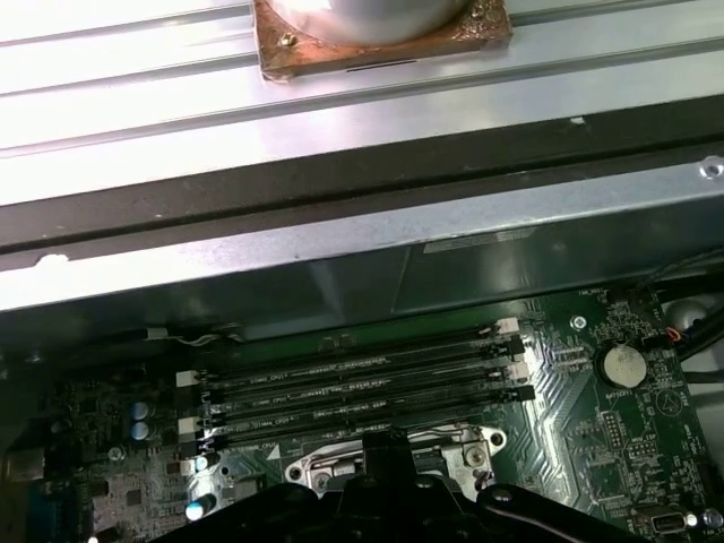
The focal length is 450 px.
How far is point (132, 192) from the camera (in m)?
0.076
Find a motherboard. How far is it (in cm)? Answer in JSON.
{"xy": [554, 396], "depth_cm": 21.2}
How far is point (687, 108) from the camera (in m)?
0.080
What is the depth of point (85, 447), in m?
0.209
